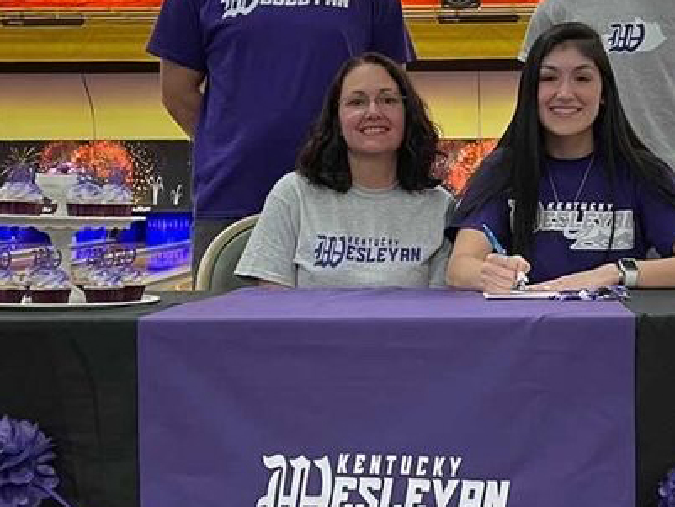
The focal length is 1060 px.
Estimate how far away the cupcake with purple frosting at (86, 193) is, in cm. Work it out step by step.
Edge pixels: (84, 176), (83, 215)
Physical size ≈ 6.1 cm
Size in pixels = sqrt((84 - 83)^2 + (215 - 176)^2) = 39 px
Depth = focal length * physical size / size in pixels = 1060 * 6.1 / 39 = 165.8 cm
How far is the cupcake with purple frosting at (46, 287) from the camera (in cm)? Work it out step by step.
Edge pixels: (27, 286), (70, 286)
Physical size ≈ 6.0 cm
Size in pixels = 70 - 27 = 43 px
Depth = focal length * physical size / size in pixels = 1060 * 6.0 / 43 = 147.9 cm
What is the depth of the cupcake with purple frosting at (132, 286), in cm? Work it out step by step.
Edge pixels: (132, 267), (132, 301)
Physical size ≈ 5.0 cm
Size in pixels = 301 - 267 = 34 px
Depth = focal length * physical size / size in pixels = 1060 * 5.0 / 34 = 155.9 cm
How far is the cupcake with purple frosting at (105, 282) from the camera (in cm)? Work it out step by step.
Edge pixels: (81, 286), (124, 286)
Physical size ≈ 6.1 cm
Size in pixels = 124 - 81 = 43 px
Depth = focal length * physical size / size in pixels = 1060 * 6.1 / 43 = 150.4 cm
